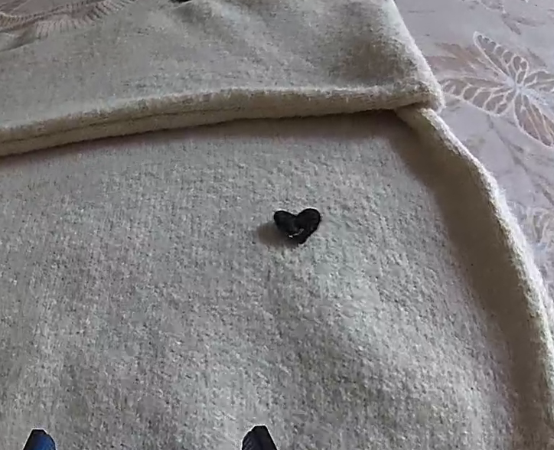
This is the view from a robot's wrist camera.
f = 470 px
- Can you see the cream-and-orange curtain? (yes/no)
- no
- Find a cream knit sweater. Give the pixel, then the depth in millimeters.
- x=145, y=332, 163 millimeters
